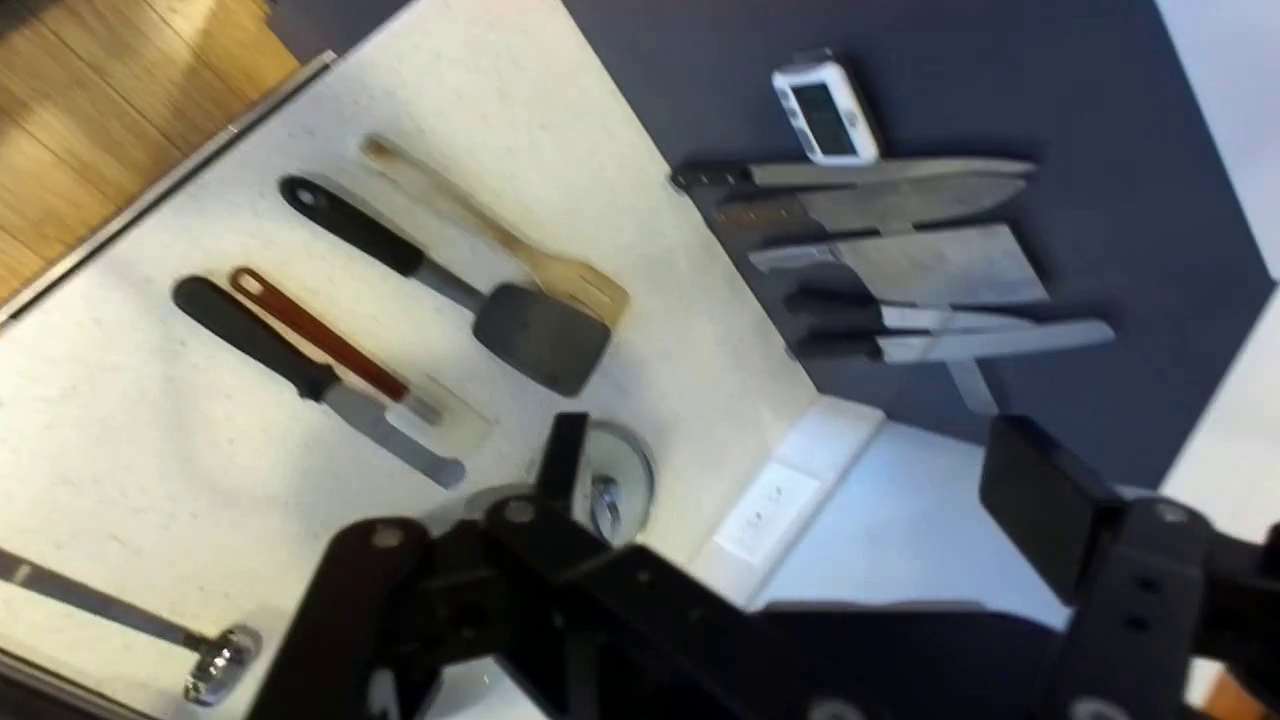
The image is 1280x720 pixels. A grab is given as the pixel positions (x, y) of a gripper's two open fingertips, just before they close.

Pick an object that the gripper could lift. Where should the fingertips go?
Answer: [[530, 387], [573, 301]]

